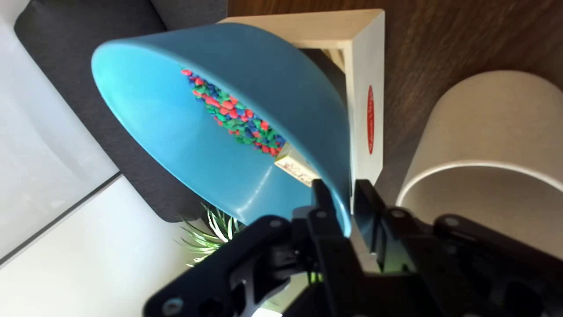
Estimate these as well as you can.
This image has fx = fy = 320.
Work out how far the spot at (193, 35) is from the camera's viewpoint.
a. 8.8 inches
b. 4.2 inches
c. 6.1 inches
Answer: c. 6.1 inches
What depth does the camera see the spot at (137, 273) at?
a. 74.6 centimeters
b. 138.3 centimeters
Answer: b. 138.3 centimeters
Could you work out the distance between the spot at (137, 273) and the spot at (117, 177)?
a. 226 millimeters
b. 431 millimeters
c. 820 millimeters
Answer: b. 431 millimeters
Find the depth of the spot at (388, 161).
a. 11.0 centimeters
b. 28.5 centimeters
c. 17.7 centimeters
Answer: b. 28.5 centimeters
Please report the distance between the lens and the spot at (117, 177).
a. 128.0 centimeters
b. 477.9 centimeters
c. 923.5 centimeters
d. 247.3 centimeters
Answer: a. 128.0 centimeters
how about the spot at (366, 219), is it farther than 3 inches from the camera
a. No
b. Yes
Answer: b. Yes
